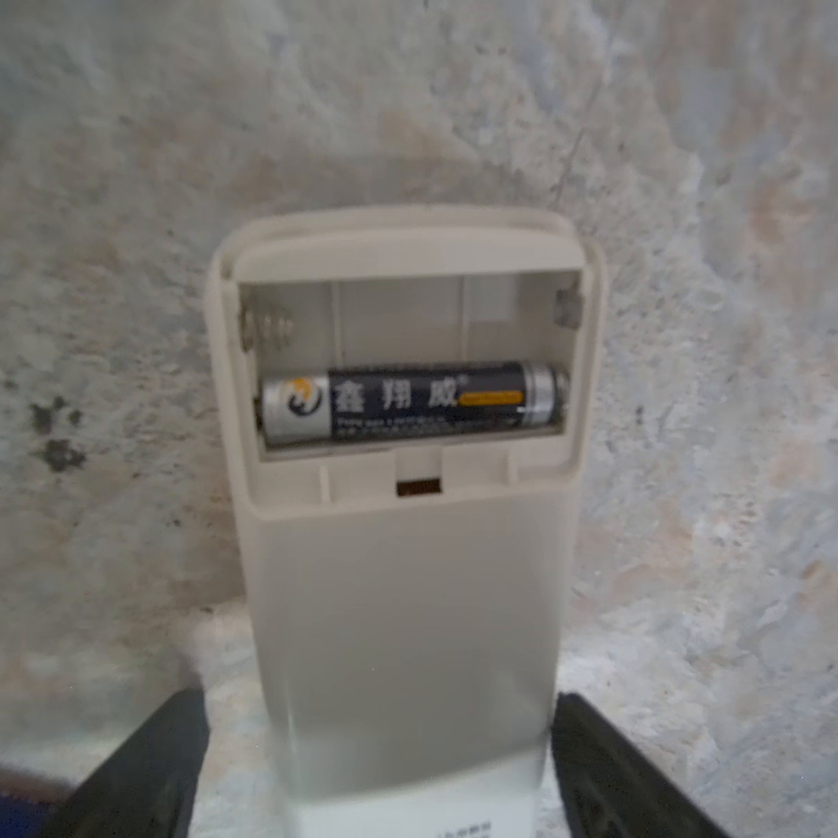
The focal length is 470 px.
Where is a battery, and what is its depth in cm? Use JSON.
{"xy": [402, 399], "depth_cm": 6.7}
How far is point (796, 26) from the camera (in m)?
0.07
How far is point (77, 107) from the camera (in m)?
0.06
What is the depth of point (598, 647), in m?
0.11
